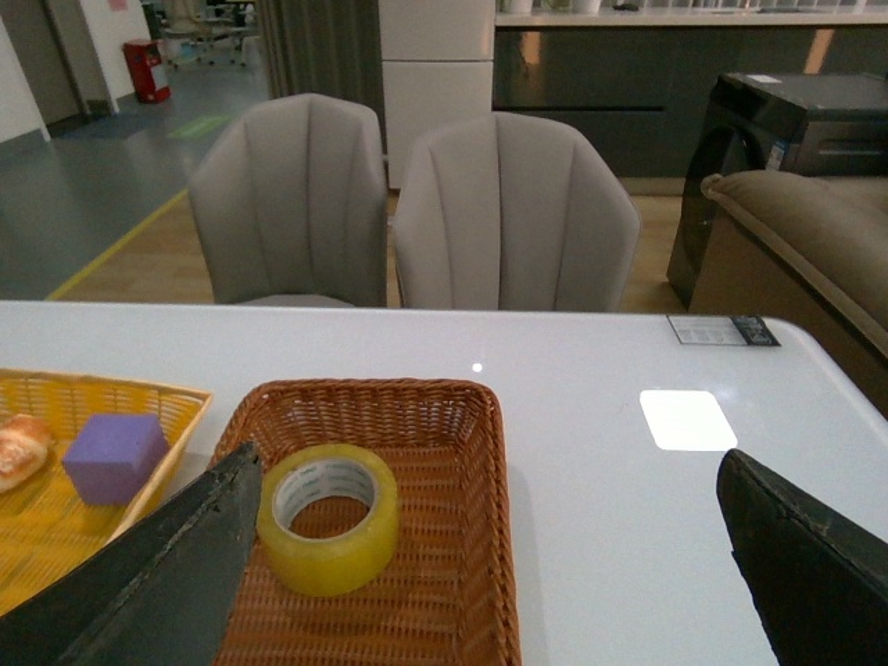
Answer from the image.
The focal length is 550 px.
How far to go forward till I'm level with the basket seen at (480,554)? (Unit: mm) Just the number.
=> 209
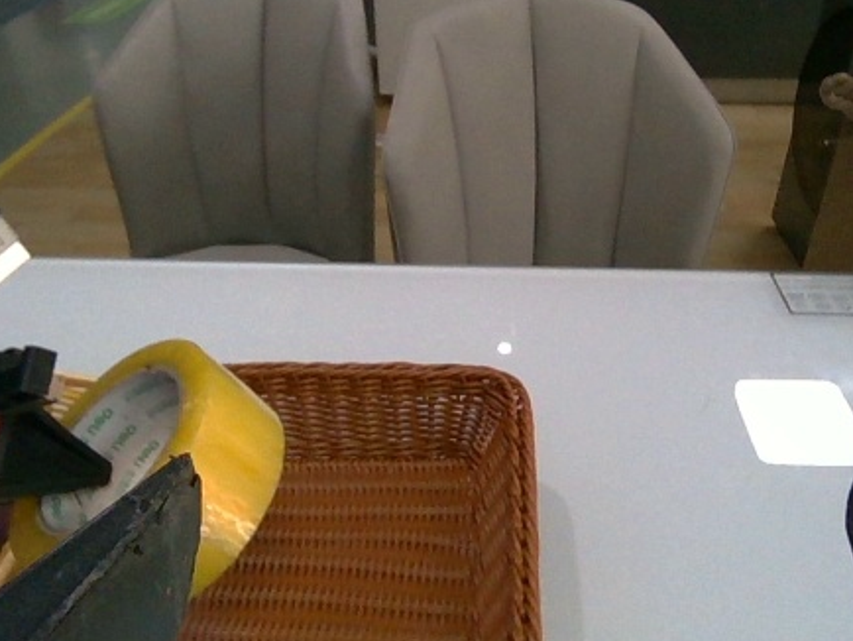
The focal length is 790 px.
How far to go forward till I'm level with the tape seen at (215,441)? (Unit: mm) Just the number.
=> 183
